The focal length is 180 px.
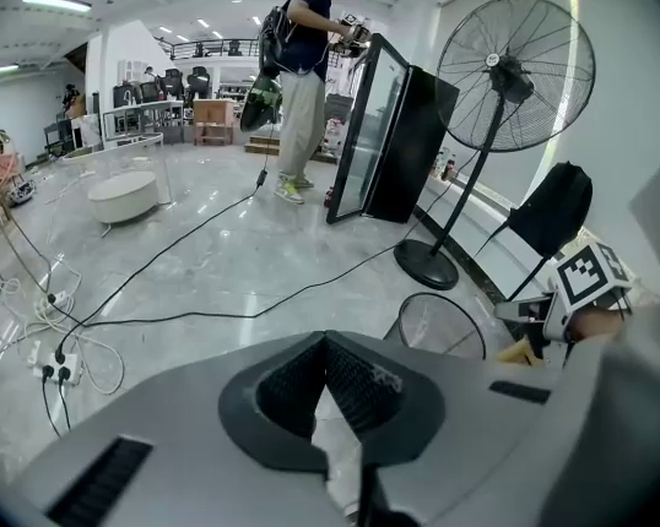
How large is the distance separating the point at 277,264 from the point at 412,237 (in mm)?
980

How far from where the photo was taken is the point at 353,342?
97 millimetres

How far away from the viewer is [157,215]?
850 millimetres

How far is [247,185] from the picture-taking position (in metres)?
1.390

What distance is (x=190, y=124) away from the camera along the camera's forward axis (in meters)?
2.333

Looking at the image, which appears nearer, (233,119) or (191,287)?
(191,287)

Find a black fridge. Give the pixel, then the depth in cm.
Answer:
(393, 128), 93.7 cm

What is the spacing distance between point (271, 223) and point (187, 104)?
148.09 inches

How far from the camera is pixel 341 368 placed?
0.305ft

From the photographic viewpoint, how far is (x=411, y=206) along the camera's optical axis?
1.314 m

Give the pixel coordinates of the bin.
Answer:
(443,326)

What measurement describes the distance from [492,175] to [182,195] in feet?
7.381

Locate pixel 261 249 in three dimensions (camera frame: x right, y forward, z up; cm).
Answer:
(-32.5, 85.3, 6.4)

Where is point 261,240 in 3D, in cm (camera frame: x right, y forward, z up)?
(-34.4, 89.9, 11.2)

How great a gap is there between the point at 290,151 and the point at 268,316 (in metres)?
1.064

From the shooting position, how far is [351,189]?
1.074m

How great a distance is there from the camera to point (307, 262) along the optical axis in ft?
2.797

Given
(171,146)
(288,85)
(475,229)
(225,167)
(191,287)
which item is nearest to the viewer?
(191,287)
